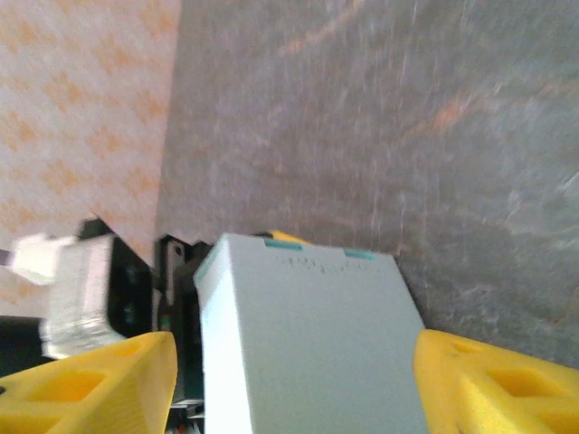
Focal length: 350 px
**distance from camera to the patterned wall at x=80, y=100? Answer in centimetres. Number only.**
56.8

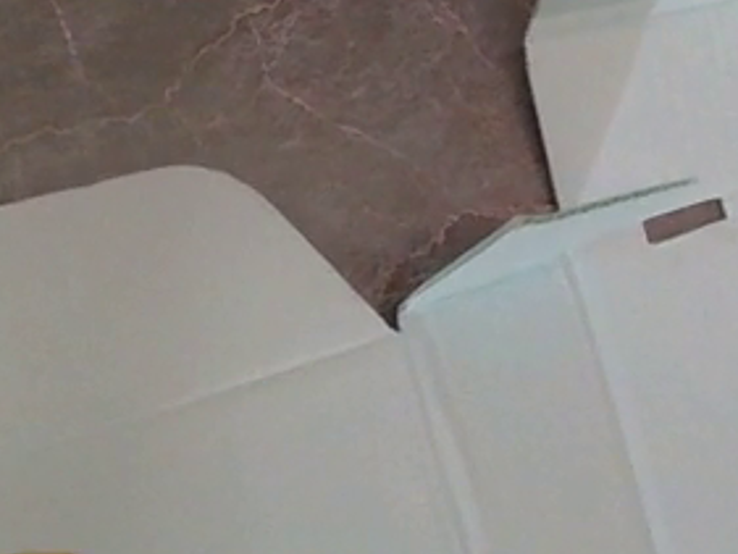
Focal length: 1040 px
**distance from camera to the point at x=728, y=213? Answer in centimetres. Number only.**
21.0

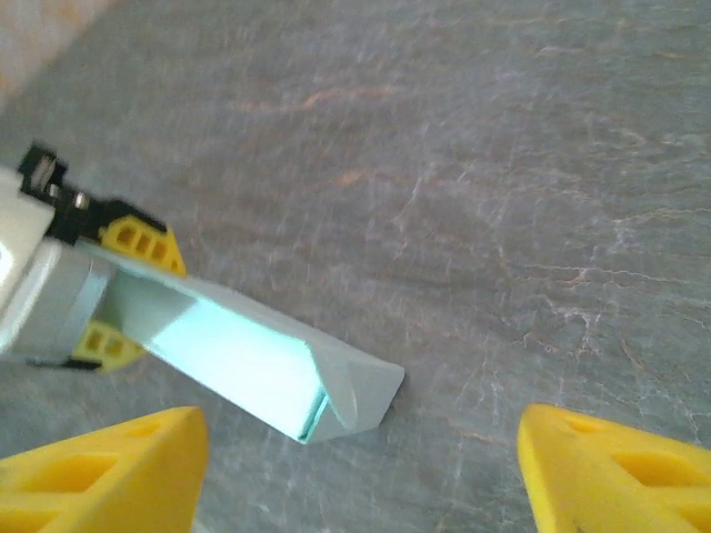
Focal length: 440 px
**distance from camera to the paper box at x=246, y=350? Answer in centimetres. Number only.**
20.9

